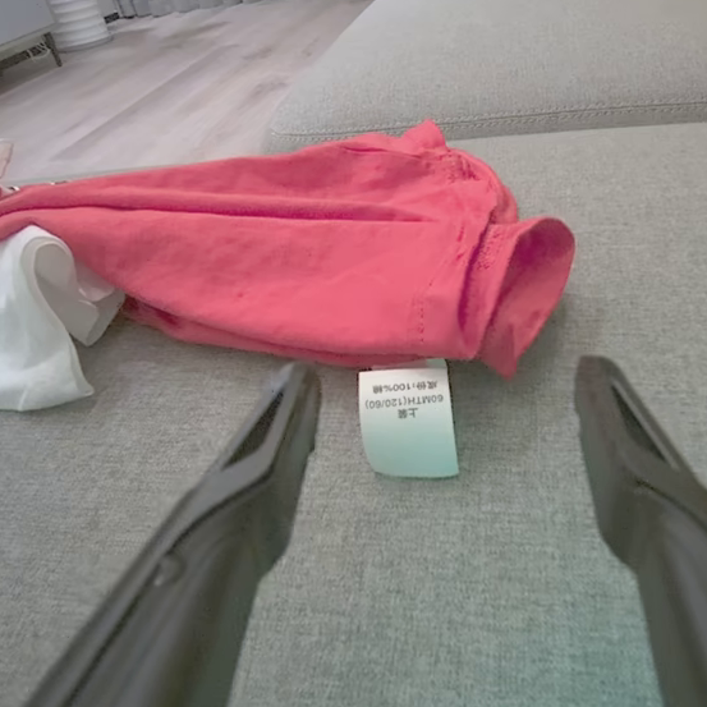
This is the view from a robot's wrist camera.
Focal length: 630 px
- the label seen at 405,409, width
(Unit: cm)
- approx. 2.5 centimetres
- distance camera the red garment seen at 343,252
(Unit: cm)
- approx. 22.6 centimetres
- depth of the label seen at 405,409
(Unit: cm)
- approx. 17.2 centimetres
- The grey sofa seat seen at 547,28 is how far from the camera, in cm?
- approx. 64.1 centimetres
